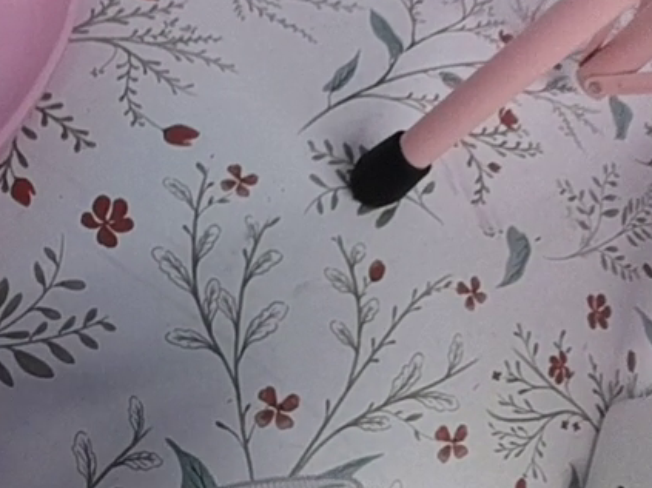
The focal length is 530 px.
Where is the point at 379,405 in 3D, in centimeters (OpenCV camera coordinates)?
(1.8, 5.2, 16.4)

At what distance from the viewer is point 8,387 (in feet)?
0.428

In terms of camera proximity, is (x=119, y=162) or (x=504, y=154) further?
(x=504, y=154)

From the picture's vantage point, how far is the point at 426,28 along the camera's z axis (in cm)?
22.9

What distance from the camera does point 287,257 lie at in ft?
0.562

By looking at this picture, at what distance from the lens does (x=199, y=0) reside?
0.196m

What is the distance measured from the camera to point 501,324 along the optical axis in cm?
18.9

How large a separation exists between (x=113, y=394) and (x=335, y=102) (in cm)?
13.2

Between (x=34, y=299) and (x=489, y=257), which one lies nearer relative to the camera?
(x=34, y=299)

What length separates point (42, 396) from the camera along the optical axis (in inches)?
5.24

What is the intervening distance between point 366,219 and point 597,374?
11.9 centimetres

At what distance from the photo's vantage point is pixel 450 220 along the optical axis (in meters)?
0.196

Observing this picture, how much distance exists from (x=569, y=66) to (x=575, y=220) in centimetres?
9.6

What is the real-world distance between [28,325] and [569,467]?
20.0 cm

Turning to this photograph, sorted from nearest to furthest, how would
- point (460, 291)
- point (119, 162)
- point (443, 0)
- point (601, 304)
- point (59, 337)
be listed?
point (59, 337), point (119, 162), point (460, 291), point (601, 304), point (443, 0)

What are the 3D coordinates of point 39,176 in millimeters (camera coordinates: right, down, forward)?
(-93, -23, 154)

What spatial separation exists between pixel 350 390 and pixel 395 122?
0.344 feet

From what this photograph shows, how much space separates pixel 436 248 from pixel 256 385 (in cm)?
8.2

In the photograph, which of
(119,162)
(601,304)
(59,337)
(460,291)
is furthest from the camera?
(601,304)

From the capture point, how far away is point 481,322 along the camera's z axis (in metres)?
0.186

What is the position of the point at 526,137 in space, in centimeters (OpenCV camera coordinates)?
(9.2, -4.9, 22.6)

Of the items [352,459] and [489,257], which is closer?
[352,459]

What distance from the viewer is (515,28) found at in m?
0.253
